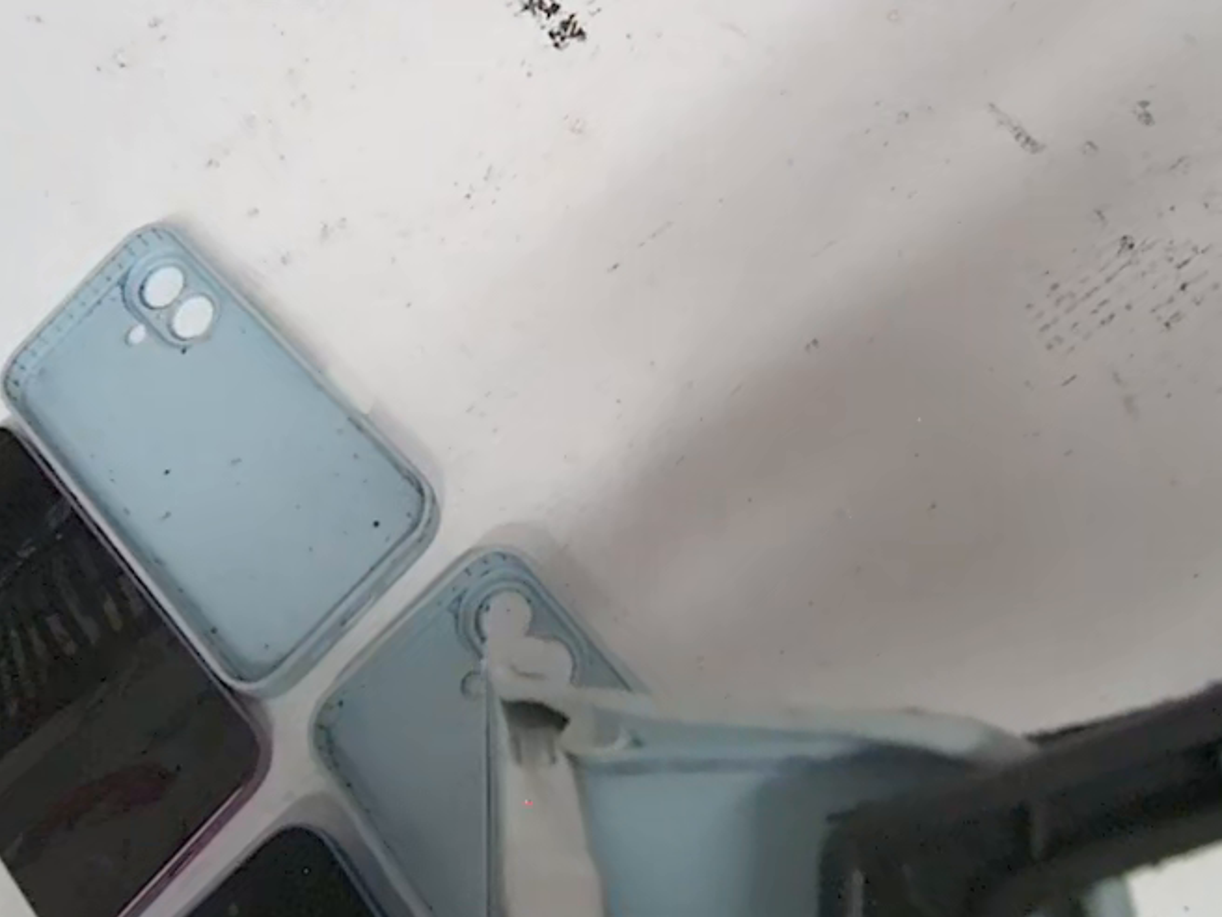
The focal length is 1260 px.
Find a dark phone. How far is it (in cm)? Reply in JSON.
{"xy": [94, 746], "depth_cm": 34.1}
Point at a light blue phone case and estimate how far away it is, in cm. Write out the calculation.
Position in the image: (269, 513)
Endpoints: (121, 546), (308, 364)
Span in pixels = √((308 - 121)² + (546 - 364)²) = 261 px
Physical span ≈ 7.5 cm
Distance from the camera = focal length · physical span / span in pixels = 1260 · 7.5 / 261 = 36.2 cm
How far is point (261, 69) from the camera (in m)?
0.439
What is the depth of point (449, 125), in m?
0.407
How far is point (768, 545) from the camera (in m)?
0.324
